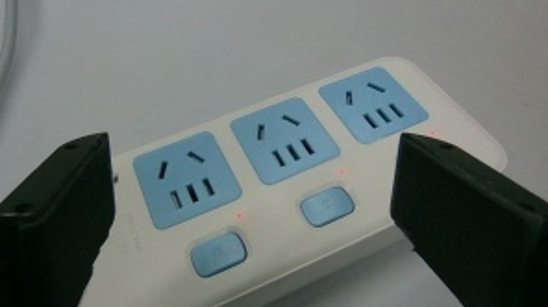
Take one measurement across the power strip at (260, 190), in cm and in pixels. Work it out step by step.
Actual span: about 7.1 cm
Edge pixels: (227, 118), (304, 284)
Apparent span = sqrt((304 - 227)^2 + (284 - 118)^2) = 183 px
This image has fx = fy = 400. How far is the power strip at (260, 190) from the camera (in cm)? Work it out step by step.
Distance from the camera = focal length * actual span / apparent span = 400 * 7.1 / 183 = 15.5 cm
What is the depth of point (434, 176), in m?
0.083
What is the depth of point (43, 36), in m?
0.259
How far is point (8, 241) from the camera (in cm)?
6.6
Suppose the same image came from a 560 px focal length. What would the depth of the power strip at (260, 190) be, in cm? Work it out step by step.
Distance from the camera = focal length * actual span / apparent span = 560 * 7.1 / 183 = 21.7 cm
